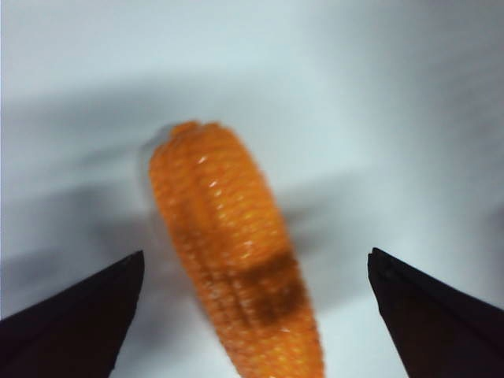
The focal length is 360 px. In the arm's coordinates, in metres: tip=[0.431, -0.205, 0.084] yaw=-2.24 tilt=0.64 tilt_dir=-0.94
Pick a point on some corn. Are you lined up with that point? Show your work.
Corn: pixel (236, 251)
Spot straight below the gripper: (247, 264)
Gap right in the image: about -0.005 m
Gap up in the image: about 0.006 m
Image right, in the arm's axes = (cos(yaw), sin(yaw)) = (cos(-2.24), sin(-2.24)) = (-0.620, -0.784)
Image up, in the arm's axes = (-sin(yaw), cos(yaw)) = (0.784, -0.620)
Move = gap right * image right + gap up * image up = -0.005 * (-0.620, -0.784) + 0.006 * (0.784, -0.620) = (0.008, 0.000) m
Target = tip + move = (0.431, -0.205) + (0.008, 0.000) = (0.439, -0.205) m
Length of the move = sqrt(0.008^2 + 0.000^2) = 0.008 m
Lined up (within 0.02 m)? 0.008 < 0.02, so yes
